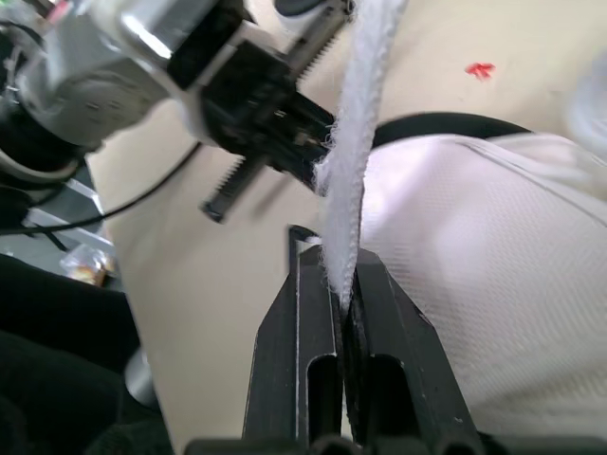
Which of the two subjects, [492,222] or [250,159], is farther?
[250,159]

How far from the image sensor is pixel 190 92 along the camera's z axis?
154 millimetres

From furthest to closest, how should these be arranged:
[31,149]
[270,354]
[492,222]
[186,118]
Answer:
[31,149], [186,118], [492,222], [270,354]

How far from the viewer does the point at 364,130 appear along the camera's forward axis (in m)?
0.062

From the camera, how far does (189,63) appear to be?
142 millimetres

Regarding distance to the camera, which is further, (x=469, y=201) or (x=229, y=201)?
(x=229, y=201)

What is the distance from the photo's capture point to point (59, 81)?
0.194m

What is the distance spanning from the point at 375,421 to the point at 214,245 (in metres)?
0.198

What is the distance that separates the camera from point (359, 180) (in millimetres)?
63

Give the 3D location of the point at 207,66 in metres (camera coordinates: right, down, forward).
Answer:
(-0.040, -0.066, 0.149)

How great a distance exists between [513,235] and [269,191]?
0.169m

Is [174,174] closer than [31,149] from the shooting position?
No

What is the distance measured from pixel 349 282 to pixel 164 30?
11.7 centimetres

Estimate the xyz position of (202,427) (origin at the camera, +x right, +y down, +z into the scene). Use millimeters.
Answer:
(-53, 103, 190)

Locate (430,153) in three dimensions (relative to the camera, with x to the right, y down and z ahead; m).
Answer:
(0.041, -0.025, 0.120)

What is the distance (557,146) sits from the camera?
0.129 meters

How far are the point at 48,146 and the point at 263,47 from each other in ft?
0.542

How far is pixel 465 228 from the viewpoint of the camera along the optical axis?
0.319 ft

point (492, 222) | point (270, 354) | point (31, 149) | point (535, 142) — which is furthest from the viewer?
point (31, 149)

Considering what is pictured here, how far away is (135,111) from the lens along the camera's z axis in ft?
0.739

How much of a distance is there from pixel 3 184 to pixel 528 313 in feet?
0.996

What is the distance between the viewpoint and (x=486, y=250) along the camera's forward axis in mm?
90
